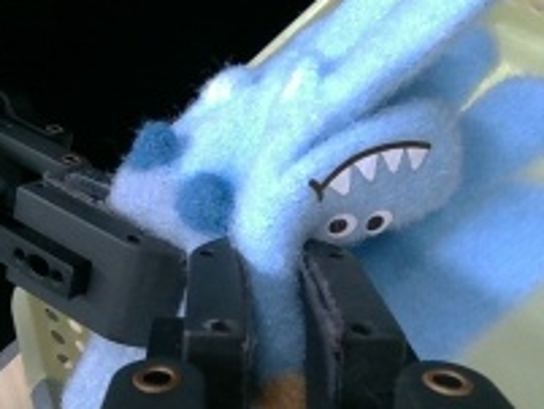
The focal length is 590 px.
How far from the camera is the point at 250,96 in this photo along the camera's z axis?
4.01 inches

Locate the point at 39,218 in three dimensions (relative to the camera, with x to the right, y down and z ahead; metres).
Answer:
(-0.049, 0.003, 0.121)

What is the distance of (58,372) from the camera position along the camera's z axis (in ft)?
0.79

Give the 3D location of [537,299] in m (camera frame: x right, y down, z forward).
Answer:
(0.104, 0.038, 0.243)

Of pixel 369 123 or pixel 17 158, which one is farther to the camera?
pixel 17 158

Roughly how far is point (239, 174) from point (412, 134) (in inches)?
1.11

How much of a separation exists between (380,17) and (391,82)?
0.038 ft

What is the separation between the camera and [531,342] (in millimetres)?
236

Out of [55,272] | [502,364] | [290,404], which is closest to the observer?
[290,404]

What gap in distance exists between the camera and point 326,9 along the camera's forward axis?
0.28 m

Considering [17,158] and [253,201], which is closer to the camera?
[253,201]

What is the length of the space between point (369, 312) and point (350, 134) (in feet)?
0.10

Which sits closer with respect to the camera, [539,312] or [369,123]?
[369,123]

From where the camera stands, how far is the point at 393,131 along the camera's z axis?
0.10m

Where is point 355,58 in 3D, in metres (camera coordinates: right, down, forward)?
(0.013, -0.022, 0.094)

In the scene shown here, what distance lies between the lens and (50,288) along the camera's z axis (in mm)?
121

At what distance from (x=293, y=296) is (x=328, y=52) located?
0.133ft

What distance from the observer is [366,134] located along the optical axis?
0.09m

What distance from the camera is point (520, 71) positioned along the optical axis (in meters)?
0.30

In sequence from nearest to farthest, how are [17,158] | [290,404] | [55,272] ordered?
[290,404] → [55,272] → [17,158]

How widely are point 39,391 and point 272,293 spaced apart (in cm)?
18.1

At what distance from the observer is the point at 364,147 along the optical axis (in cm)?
9.3

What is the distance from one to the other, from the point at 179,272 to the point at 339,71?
0.05 m
